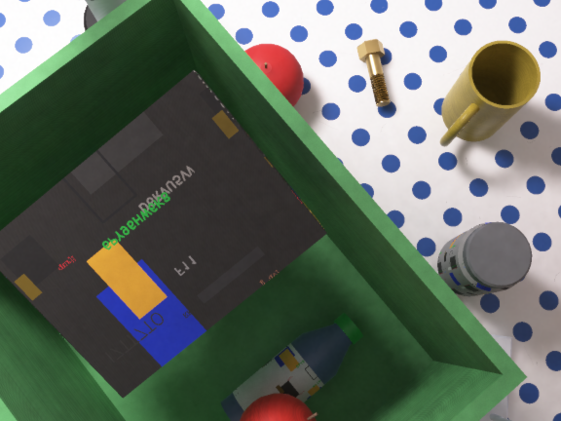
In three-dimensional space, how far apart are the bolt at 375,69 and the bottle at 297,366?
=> 32.3 centimeters.
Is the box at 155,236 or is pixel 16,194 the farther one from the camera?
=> Pixel 16,194.
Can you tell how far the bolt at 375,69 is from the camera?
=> 70.2 centimeters.
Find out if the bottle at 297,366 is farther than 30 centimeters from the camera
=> Yes.
